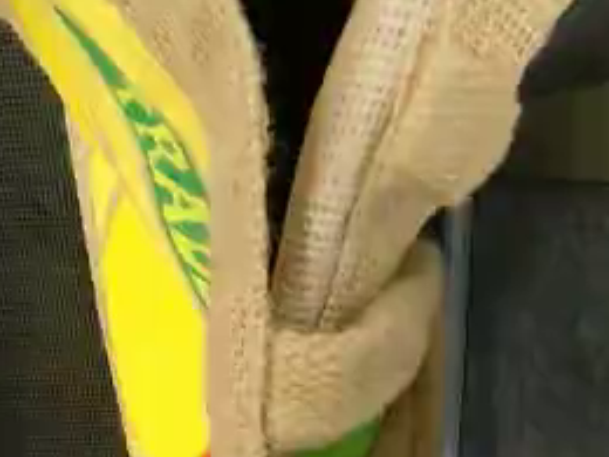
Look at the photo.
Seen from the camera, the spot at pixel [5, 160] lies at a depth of 424 millimetres.
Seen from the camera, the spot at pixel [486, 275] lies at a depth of 399 millimetres.
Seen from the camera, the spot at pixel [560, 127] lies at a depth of 307 millimetres.
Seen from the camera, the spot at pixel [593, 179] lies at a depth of 276 millimetres.
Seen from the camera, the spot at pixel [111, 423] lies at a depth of 450 millimetres.
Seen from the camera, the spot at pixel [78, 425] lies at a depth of 449 millimetres.
